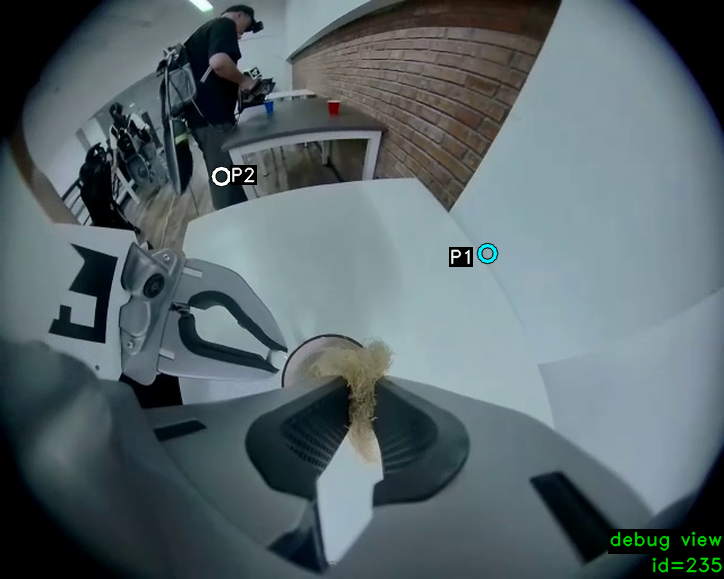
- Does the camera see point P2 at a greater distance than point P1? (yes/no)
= Yes
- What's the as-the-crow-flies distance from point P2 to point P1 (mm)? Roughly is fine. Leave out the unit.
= 1178
